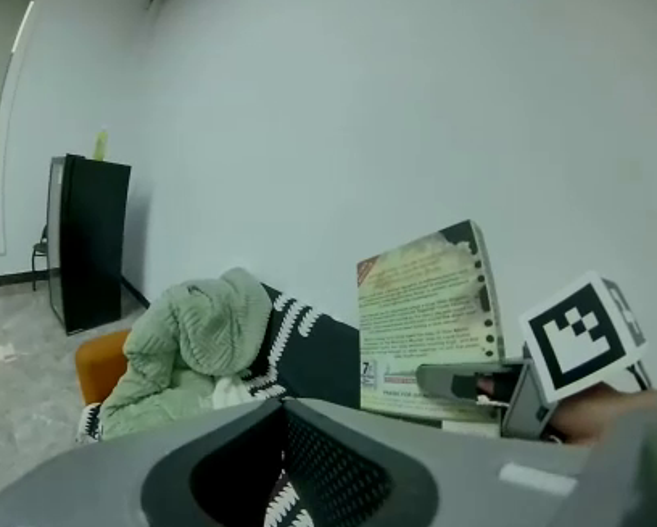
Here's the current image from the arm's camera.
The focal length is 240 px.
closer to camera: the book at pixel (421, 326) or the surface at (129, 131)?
The book at pixel (421, 326).
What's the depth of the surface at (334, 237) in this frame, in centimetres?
About 83.2 centimetres.
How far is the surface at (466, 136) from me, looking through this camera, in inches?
About 25.9 inches.
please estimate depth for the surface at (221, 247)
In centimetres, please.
About 106.1 centimetres.
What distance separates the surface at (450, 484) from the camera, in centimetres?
About 4.6 centimetres.
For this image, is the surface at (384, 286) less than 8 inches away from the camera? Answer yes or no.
No.
